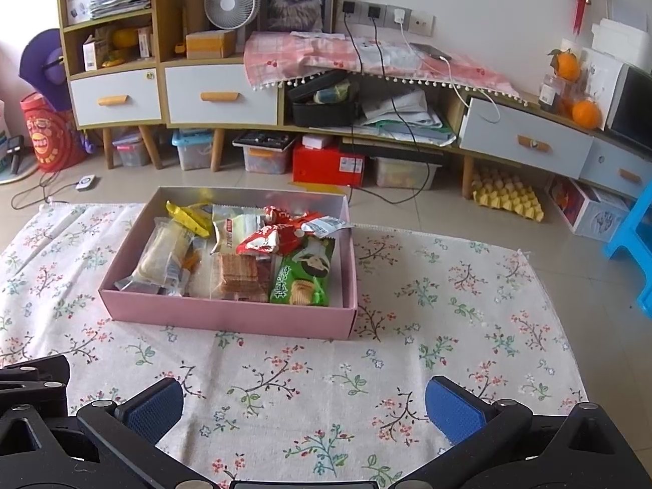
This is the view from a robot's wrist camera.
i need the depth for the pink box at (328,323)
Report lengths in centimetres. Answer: around 34.2 centimetres
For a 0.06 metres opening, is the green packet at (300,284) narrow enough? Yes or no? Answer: yes
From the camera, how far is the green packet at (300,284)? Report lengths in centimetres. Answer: around 35.3 centimetres
